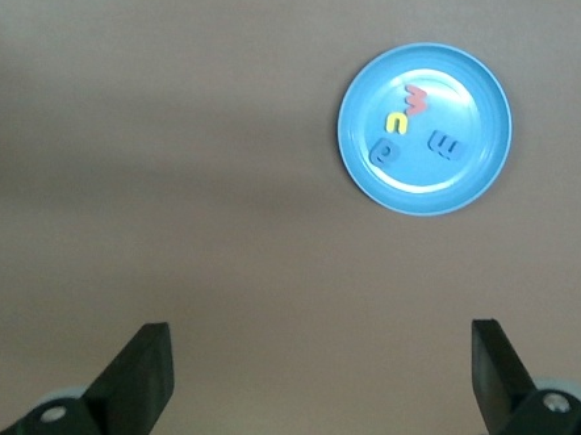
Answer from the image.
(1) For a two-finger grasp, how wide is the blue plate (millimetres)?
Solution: 197
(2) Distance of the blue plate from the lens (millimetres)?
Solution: 594
